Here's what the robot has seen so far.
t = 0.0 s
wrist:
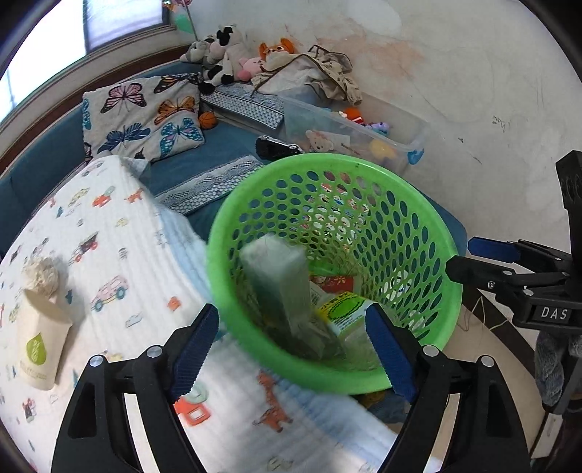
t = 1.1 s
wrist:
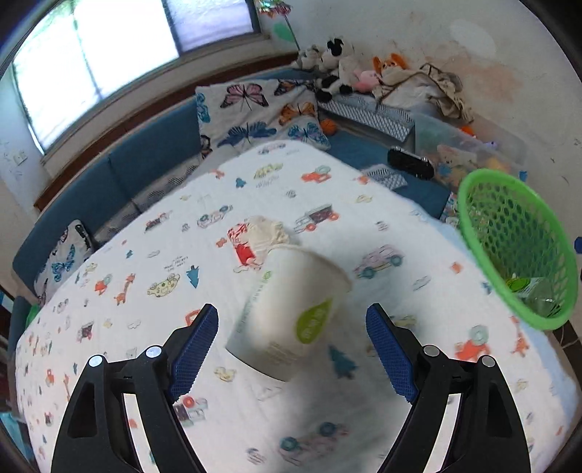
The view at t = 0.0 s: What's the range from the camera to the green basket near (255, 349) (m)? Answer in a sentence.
The photo places the green basket near (255, 349) at a depth of 0.147 metres.
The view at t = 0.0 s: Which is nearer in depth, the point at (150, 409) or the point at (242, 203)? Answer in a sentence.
Of the point at (150, 409) and the point at (242, 203), the shallower in depth is the point at (150, 409).
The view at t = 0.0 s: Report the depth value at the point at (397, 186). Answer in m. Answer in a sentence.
Measured from the camera, the point at (397, 186) is 0.264 metres away.
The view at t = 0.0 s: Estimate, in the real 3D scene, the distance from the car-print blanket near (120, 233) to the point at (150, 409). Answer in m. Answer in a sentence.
The vector from the car-print blanket near (120, 233) to the point at (150, 409) has a length of 0.226 metres.
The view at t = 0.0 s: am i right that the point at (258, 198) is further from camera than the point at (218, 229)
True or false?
true
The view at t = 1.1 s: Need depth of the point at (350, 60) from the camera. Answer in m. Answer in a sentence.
The point at (350, 60) sits 0.786 metres from the camera.
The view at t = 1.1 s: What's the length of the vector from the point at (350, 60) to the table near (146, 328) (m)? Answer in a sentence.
A string stretched from the point at (350, 60) to the table near (146, 328) would measure 1.257 metres.
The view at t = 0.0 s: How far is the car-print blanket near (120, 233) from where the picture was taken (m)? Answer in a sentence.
The camera is separated from the car-print blanket near (120, 233) by 0.199 metres.
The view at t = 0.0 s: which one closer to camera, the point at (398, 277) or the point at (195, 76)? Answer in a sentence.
Between the point at (398, 277) and the point at (195, 76), the one that comes first in depth is the point at (398, 277).
